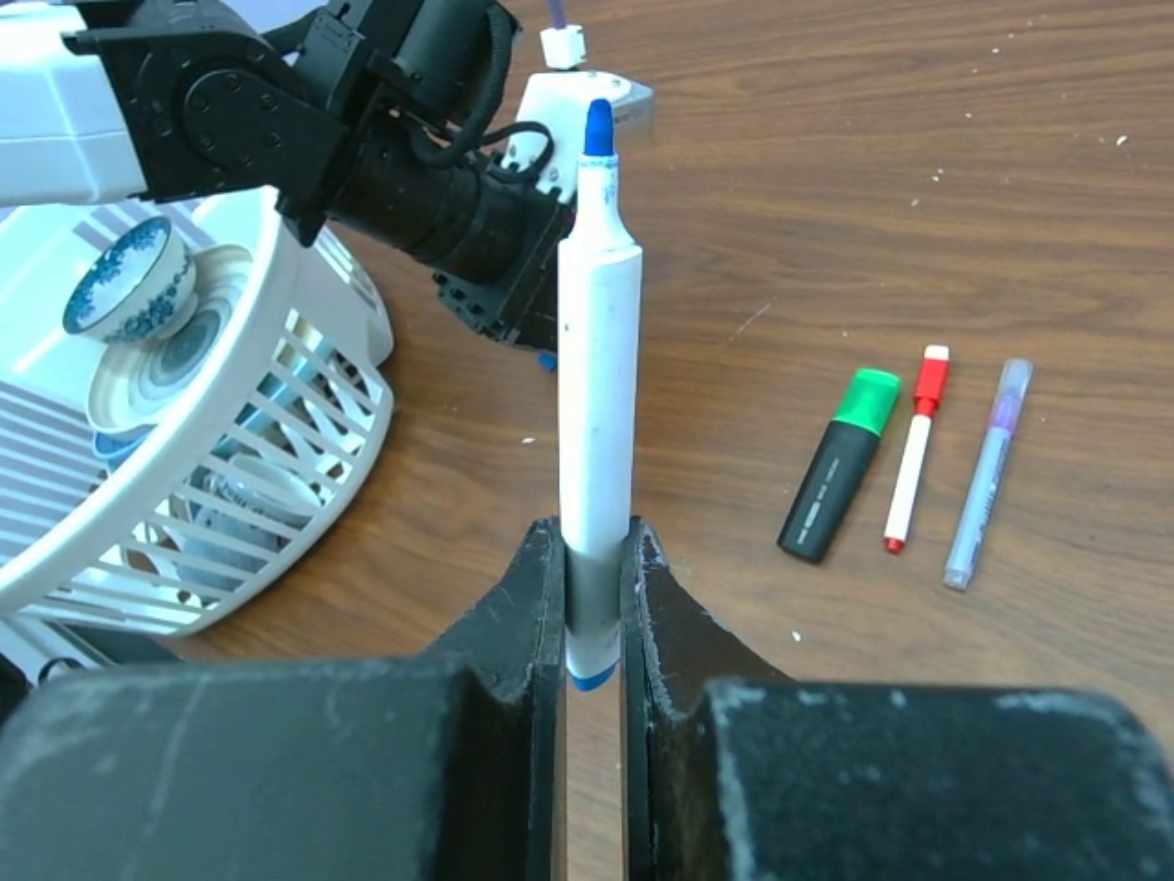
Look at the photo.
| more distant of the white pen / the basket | The basket |
